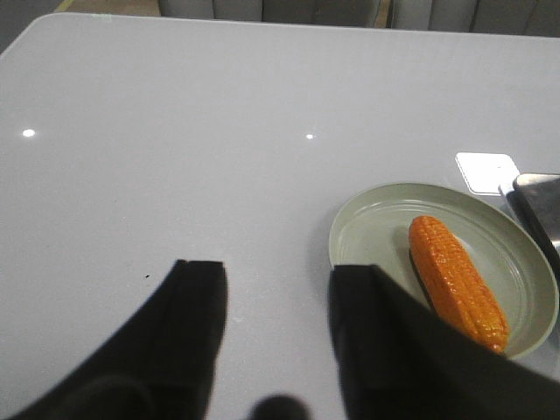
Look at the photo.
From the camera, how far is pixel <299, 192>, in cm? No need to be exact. I'd say 47 cm.
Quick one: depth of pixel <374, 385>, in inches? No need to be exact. 3 in from the camera.
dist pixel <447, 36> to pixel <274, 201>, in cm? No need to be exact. About 55 cm, straight-line.
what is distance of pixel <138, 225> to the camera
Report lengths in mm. Approximately 428 mm.
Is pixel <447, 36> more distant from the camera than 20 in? yep
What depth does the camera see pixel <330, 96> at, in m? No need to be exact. Its depth is about 0.62 m.
